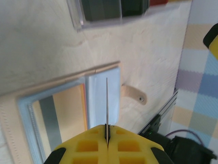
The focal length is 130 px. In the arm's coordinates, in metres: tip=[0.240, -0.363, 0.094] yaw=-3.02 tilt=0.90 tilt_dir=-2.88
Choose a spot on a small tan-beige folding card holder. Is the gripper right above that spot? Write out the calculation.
Small tan-beige folding card holder: pixel (8, 116)
Where the gripper would land: (56, 104)
Error right in the image ~ -0.038 m
Error up in the image ~ 0.004 m
Image right, in the arm's axes = (cos(yaw), sin(yaw)) = (cos(-3.02), sin(-3.02)) = (-0.993, -0.121)
Image up, in the arm's axes = (-sin(yaw), cos(yaw)) = (0.121, -0.993)
Move = error right * image right + error up * image up = -0.038 * (-0.993, -0.121) + 0.004 * (0.121, -0.993) = (0.038, 0.001) m
Target = tip + move = (0.240, -0.363) + (0.038, 0.001) = (0.278, -0.362) m
Distance to move = sqrt(0.038**2 + 0.001**2) = 0.038 m
Lined up (within 0.02 m)? 0.038 >= 0.02, so no
